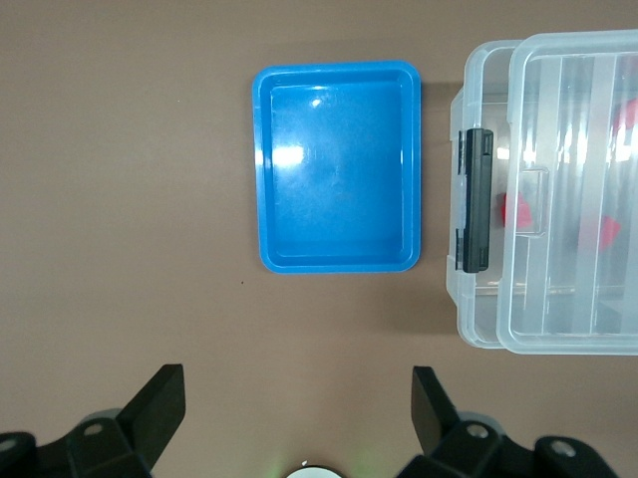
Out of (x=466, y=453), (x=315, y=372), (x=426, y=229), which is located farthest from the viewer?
(x=315, y=372)

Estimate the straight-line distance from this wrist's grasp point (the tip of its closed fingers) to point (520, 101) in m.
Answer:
0.44

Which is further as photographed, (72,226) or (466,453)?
(72,226)

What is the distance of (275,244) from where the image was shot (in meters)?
0.66

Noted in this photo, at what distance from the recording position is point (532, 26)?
1.972ft

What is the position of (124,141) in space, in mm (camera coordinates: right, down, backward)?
(-336, -172, -651)

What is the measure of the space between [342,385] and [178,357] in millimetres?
302

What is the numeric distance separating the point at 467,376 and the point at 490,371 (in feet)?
0.14

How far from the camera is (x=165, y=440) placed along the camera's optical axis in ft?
0.44

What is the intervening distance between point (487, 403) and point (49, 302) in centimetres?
81.5

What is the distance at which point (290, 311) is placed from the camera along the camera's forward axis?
681 millimetres

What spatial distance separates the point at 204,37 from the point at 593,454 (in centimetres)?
70.3

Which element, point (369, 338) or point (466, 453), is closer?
point (466, 453)

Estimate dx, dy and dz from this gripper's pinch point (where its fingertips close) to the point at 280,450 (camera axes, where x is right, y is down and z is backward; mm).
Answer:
(-67, 327, -556)

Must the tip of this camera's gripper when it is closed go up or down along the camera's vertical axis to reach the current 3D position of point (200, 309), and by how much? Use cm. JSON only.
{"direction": "down", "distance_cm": 5.5}

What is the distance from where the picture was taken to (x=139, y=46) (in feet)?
2.06

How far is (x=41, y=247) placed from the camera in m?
0.68

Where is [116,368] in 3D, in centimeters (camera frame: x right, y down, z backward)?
(-38.1, 23.3, -71.0)

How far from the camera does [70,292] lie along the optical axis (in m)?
0.69

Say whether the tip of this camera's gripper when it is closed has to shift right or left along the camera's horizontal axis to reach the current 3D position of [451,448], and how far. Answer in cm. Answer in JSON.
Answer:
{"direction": "right", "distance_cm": 4.3}

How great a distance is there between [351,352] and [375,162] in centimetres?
33.2

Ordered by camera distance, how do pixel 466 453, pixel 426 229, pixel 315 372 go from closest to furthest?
pixel 466 453 → pixel 426 229 → pixel 315 372

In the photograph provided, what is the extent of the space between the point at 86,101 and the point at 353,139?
453 millimetres

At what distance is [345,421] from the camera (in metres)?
0.71

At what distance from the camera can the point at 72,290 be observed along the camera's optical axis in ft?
2.27

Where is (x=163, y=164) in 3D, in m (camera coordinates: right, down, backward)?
(-0.269, -0.134, -0.654)
